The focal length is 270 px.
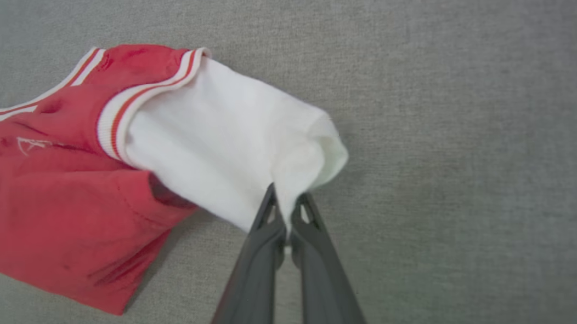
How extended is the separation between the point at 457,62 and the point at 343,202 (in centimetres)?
9.2

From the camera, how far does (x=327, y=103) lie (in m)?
0.150

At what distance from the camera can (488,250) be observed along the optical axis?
0.119 metres

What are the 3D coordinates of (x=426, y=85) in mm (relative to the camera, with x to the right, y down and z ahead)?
(71, -39, 138)

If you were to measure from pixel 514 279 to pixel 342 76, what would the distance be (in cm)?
12.9

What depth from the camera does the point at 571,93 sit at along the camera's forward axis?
0.121 m

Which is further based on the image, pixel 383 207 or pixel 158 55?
pixel 158 55

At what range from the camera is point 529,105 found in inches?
4.90

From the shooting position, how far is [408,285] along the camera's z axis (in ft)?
0.412

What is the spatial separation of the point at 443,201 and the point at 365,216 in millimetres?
38

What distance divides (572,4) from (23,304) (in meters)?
0.414

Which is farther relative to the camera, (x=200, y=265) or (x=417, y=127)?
(x=200, y=265)

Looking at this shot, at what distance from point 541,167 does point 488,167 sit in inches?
0.86

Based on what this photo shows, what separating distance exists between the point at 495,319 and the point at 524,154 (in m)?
0.077

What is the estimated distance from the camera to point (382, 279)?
5.08 inches

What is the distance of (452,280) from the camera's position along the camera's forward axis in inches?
4.75

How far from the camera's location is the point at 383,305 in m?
0.127

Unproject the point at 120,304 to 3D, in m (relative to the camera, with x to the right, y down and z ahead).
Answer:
(-0.108, 0.092, 0.163)

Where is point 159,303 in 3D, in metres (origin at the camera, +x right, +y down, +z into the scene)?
(-0.082, 0.090, 0.162)

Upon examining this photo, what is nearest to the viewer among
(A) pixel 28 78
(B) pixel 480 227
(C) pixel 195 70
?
(B) pixel 480 227

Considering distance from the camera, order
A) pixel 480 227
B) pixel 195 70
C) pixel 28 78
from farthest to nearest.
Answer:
pixel 28 78
pixel 195 70
pixel 480 227

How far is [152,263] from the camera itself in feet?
0.546

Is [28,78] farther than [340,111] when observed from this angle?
Yes
